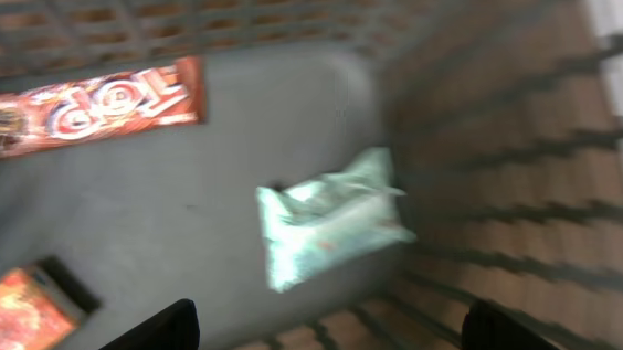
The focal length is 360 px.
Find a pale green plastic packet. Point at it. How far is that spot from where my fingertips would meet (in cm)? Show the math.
Where the fingertips would meet: at (327, 319), depth ≈ 9.5 cm
Pale green plastic packet: at (331, 218), depth ≈ 29.3 cm
Forward = object depth - fingertip depth = 29.3 - 9.5 = 19.8 cm
Right of the fingertips ≈ 0.2 cm
Down from the fingertips ≈ -1.3 cm
Total distance = √(forward² + right² + down²) = √(19.8² + 0.2² + (-1.3)²) = 19.8 cm
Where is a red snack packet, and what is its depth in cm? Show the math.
Location: (125, 103)
Edges: (82, 80), (93, 139)
Size in pixels = √((93 - 82)² + (139 - 80)²) = 60 px
Physical size ≈ 4.1 cm
Depth = focal length · physical size / size in pixels = 360 · 4.1 / 60 = 24.6 cm
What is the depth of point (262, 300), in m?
0.29
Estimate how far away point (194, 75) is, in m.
0.28
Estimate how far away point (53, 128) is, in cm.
24.5
